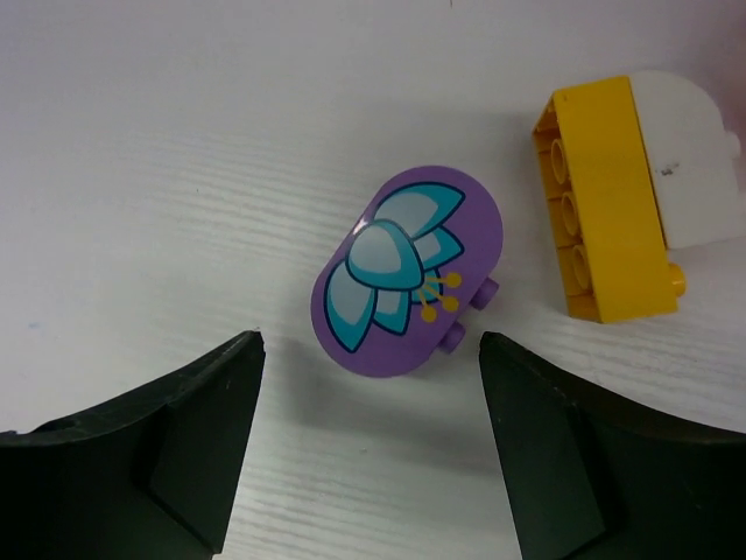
The yellow lego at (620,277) right of the gripper? True or false?
true

camera to the yellow lego distance pls
(Unit: cm)
11.7 centimetres

